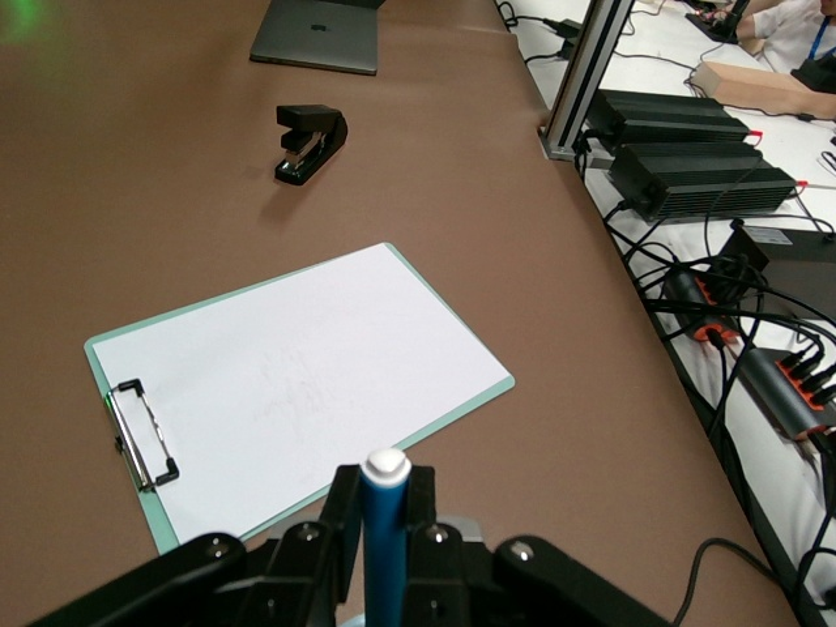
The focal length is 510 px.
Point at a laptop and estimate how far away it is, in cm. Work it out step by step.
Position in the image: (308, 33)
Edge pixels: (259, 30), (376, 37)
Span in pixels = √((376 - 259)² + (37 - 30)²) = 117 px
Actual span ≈ 21.3 cm
Distance = focal length · actual span / span in pixels = 510 · 21.3 / 117 = 92.8 cm
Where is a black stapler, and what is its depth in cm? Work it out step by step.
Position in the image: (318, 133)
Edge pixels: (311, 176), (312, 105)
Span in pixels = √((312 - 311)² + (176 - 105)²) = 71 px
Actual span ≈ 8.3 cm
Distance = focal length · actual span / span in pixels = 510 · 8.3 / 71 = 59.6 cm
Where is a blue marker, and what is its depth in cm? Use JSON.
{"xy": [384, 473], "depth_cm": 15.2}
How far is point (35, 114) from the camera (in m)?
0.633
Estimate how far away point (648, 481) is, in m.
0.423
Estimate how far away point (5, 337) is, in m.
0.414
